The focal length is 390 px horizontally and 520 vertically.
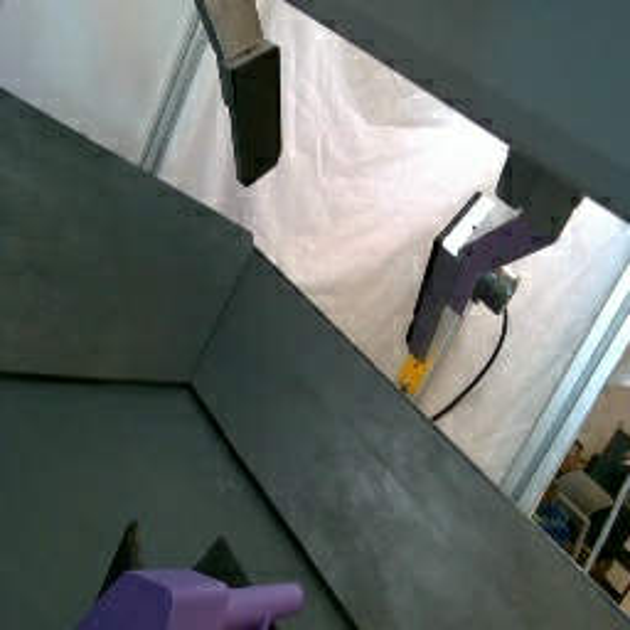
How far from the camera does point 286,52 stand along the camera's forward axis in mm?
814

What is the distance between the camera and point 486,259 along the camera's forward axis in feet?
0.339

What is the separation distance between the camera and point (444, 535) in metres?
0.416

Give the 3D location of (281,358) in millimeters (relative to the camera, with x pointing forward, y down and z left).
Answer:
(539, 42, 36)

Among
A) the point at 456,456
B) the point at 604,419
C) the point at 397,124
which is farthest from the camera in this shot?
the point at 604,419

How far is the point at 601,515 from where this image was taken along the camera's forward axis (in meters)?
2.413

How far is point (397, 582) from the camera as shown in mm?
392

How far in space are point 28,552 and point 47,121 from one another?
319 mm

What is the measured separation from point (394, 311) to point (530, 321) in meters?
0.189

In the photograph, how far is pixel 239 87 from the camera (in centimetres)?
12.9

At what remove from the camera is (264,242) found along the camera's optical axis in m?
0.754

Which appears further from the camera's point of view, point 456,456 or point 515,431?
point 515,431

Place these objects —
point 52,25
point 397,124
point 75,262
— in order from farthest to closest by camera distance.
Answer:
point 52,25, point 397,124, point 75,262

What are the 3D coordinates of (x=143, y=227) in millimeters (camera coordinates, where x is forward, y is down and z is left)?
(484, -85, 206)

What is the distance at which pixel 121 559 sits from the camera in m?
0.217

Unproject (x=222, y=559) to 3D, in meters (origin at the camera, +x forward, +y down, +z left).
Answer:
(0.302, 0.143, 0.067)

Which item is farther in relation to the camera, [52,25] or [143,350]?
[52,25]

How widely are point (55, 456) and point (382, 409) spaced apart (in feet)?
1.168

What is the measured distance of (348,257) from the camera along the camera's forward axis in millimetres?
670

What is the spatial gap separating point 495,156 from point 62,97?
862 millimetres

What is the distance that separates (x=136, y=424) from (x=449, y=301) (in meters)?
0.382

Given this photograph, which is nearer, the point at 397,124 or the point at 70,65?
the point at 397,124

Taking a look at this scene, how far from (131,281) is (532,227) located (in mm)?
454
